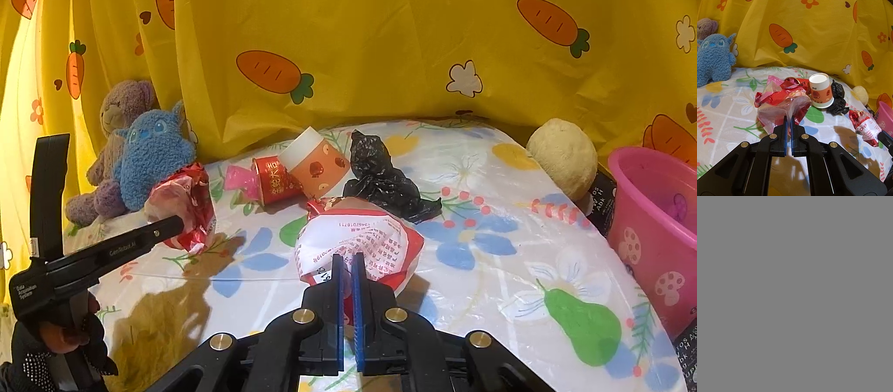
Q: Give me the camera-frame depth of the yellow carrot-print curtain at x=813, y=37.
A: 326 millimeters.
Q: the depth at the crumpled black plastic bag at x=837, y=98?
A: It's roughly 260 millimeters from the lens.
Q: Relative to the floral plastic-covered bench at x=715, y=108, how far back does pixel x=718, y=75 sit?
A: by 57 millimeters
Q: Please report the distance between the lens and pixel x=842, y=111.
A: Close to 273 millimeters.
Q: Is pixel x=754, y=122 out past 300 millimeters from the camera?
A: no
